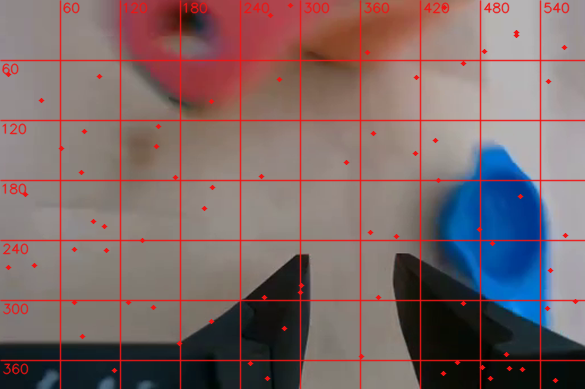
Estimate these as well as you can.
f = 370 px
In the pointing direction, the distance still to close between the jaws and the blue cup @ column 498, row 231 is 2.1 inches.
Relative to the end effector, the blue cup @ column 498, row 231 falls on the right.
